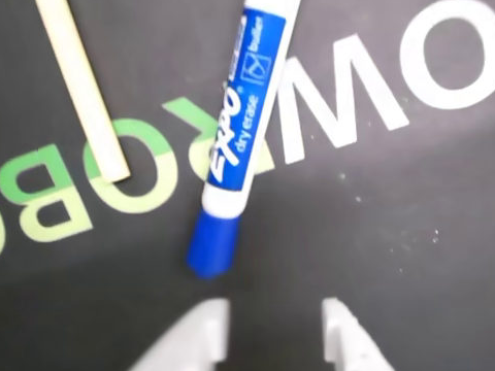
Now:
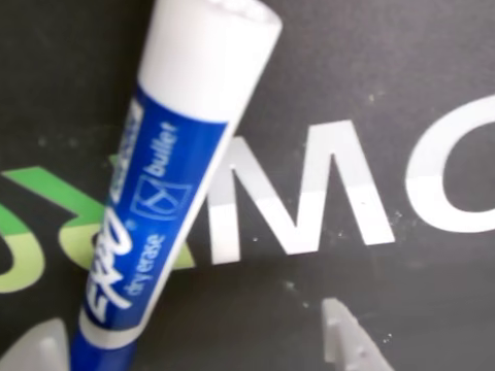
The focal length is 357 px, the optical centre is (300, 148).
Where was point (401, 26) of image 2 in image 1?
out of view
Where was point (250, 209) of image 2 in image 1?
[306, 112]
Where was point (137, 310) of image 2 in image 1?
[242, 170]
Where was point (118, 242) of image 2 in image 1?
[232, 105]
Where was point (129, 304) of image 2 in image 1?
[237, 161]
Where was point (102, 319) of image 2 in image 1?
[220, 179]
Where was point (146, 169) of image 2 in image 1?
[249, 47]
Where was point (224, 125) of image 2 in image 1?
[284, 20]
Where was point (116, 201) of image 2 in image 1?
[231, 79]
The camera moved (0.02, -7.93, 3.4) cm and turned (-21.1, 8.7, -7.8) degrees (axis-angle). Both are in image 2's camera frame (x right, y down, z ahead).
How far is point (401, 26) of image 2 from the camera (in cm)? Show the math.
In image 1: out of view, so can't triangulate
Depth ~ 6.6 cm
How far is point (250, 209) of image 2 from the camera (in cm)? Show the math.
In image 1: (306, 112)
Lens distortion: small
With the camera's turn undone = (306, 112) rotated by (21.1, -8.7, 7.8) degrees = (264, -36)
Shift in y = -36 - 209 = -245 px
Pixels from centre = -36 - 148 = -184 px
Depth = (focal length * move down - pixels from centre * move ahead) / shift = (357 * (-7.93) - (-184) * 3.4) / (-245) = (-2831.01 - (-625.6)) / (-245) = -2205.41 / (-245) = 9.0 cm
